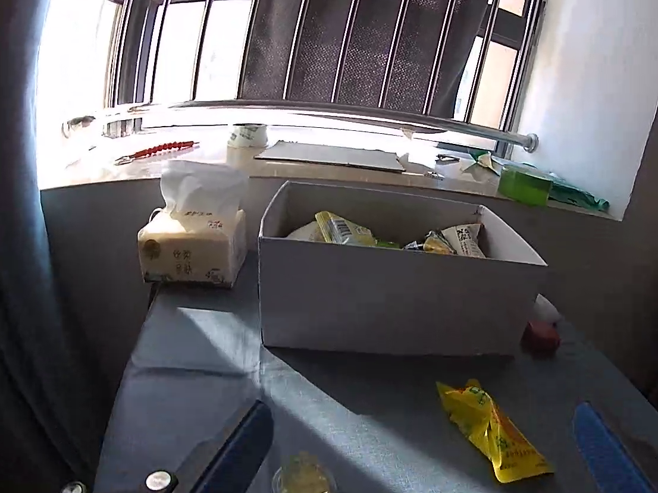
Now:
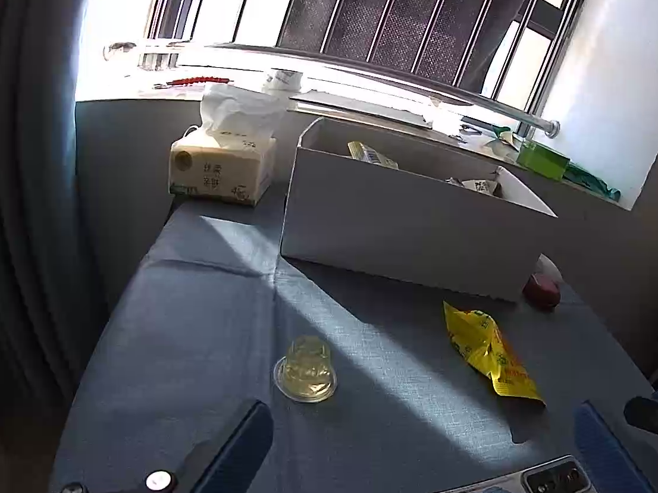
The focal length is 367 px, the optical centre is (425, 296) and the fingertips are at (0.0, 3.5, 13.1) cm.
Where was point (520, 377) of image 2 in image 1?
[524, 455]
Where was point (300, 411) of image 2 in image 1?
out of view
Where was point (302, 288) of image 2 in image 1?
[290, 383]
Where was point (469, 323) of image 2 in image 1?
[465, 403]
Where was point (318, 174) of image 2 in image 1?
[285, 263]
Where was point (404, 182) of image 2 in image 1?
[379, 259]
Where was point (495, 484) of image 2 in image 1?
out of view
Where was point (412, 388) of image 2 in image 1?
[414, 481]
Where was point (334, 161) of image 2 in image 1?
[300, 247]
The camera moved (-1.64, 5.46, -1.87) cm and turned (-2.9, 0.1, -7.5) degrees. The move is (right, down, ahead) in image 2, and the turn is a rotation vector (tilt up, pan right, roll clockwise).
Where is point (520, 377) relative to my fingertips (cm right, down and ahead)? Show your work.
Match in image 1: (524, 455)
Lens distortion: too large to triangulate
Estimated depth: about 28.2 cm
Right of the camera: about 7.6 cm
Down from the camera: about 6.5 cm
Offset = (right, down, depth) - fingertips = (7.6, 6.5, 28.2) - (0.0, 3.5, 13.1) = (7.6, 3.0, 15.1) cm
Between the fingers? no
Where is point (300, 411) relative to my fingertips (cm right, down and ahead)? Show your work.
Match in image 1: out of view, so can't triangulate
Estimated depth: about 22.7 cm
Right of the camera: about -8.3 cm
Down from the camera: about 7.7 cm
Offset = (right, down, depth) - fingertips = (-8.3, 7.7, 22.7) - (0.0, 3.5, 13.1) = (-8.3, 4.2, 9.6) cm
Between the fingers? no
